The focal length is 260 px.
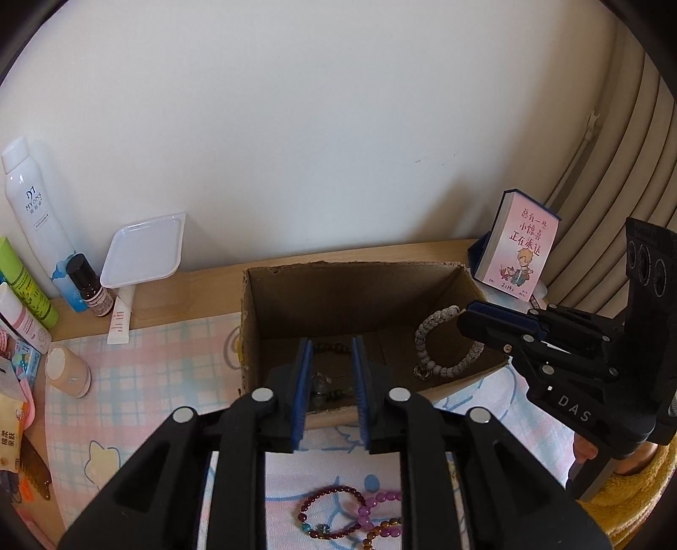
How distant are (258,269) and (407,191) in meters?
0.27

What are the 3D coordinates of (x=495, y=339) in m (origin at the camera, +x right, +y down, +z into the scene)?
(0.093, 0.032, 0.127)

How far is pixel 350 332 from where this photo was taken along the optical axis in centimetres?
26.2

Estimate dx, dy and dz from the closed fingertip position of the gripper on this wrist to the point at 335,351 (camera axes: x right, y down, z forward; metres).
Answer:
(0.002, 0.032, 0.121)

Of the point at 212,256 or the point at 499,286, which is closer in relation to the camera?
the point at 212,256

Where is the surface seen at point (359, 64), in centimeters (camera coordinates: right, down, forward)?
(2.5, -21.8, 18.9)

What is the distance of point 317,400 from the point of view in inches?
8.58

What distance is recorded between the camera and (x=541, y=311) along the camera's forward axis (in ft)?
0.46

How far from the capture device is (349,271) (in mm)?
183

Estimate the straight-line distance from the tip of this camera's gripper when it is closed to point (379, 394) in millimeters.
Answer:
51

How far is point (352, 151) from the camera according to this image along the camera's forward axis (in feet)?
0.89

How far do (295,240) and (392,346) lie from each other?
0.19m

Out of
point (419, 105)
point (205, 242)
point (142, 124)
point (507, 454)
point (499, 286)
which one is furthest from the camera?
point (499, 286)

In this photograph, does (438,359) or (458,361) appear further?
(438,359)

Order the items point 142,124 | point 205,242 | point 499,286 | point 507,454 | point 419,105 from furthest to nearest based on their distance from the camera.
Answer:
point 499,286
point 205,242
point 419,105
point 142,124
point 507,454

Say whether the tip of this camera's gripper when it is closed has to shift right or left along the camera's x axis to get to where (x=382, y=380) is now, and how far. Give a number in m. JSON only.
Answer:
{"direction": "right", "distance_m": 0.018}

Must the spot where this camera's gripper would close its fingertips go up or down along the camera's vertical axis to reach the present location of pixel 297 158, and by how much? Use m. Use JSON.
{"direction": "up", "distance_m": 0.171}

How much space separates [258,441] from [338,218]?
0.31m

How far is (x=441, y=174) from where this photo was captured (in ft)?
1.10

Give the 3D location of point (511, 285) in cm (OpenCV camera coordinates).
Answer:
(27.4, 0.3, 33.4)

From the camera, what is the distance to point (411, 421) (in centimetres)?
6.6

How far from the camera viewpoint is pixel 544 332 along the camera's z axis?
123 mm

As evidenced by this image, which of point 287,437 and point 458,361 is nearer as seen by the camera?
point 287,437

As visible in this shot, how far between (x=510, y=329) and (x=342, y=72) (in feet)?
0.86

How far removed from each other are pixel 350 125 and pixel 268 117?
3.51 inches

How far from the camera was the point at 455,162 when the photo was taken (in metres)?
0.32

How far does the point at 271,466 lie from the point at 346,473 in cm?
6.7
